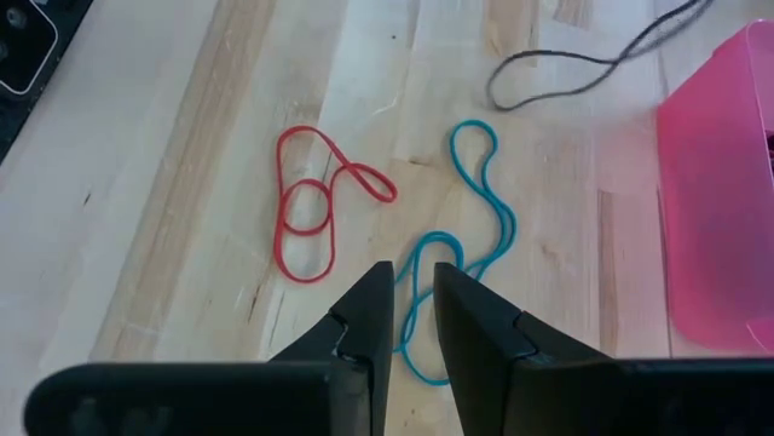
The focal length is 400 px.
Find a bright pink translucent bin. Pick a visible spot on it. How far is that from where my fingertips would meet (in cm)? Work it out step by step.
Where the fingertips would meet: at (423, 282), depth: about 10.9 cm
Bright pink translucent bin: at (716, 115), depth: about 22.2 cm
Ahead = object depth - fingertip depth = 22.2 - 10.9 = 11.3 cm
Right of the fingertips: about 17.9 cm
Down from the fingertips: about -7.5 cm
Distance = sqrt(ahead^2 + right^2 + down^2) = sqrt(11.3^2 + 17.9^2 + (-7.5)^2) = 22.5 cm
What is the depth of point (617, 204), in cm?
24.5
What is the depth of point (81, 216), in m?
0.188
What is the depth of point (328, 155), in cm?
22.0
